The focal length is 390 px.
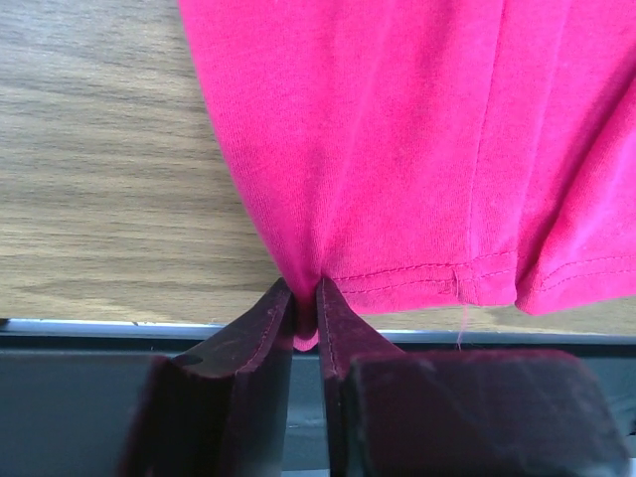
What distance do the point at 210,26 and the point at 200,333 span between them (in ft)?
0.389

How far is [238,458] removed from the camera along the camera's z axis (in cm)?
6.5

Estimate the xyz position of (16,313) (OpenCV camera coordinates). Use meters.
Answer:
(-0.115, 0.026, 0.145)

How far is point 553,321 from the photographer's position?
0.183 m

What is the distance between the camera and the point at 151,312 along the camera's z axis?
152 mm

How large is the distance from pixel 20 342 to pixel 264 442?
0.138m

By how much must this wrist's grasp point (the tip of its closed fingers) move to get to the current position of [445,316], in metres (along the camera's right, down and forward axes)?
(0.061, 0.016, 0.021)

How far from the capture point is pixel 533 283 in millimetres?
149

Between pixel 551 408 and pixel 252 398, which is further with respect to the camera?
pixel 252 398

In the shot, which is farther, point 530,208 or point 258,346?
point 530,208

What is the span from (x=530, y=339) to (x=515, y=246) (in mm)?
75

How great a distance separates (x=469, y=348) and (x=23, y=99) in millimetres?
196

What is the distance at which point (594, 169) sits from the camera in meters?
0.124

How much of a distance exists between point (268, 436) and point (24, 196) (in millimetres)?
101

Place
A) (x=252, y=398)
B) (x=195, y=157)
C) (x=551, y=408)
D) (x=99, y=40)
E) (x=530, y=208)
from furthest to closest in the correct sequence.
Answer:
(x=530, y=208) > (x=195, y=157) > (x=99, y=40) > (x=252, y=398) > (x=551, y=408)

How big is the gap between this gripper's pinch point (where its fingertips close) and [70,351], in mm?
107

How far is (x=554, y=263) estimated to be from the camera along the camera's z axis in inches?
5.68

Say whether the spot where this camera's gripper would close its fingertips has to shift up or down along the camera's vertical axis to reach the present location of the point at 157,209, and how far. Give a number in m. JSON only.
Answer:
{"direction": "up", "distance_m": 0.027}

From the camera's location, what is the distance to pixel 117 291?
0.471 feet

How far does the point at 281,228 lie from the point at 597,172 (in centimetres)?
10.3

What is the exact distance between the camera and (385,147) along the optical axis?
0.116 meters

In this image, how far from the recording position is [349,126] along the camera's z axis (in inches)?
4.35

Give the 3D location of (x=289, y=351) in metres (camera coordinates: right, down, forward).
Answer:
(-0.011, 0.038, 0.136)

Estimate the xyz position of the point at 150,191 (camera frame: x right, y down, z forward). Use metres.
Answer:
(-0.052, -0.016, 0.119)

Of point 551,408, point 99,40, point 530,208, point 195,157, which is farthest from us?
point 530,208

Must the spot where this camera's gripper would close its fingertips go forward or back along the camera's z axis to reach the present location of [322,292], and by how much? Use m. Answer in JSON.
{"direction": "back", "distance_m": 0.025}
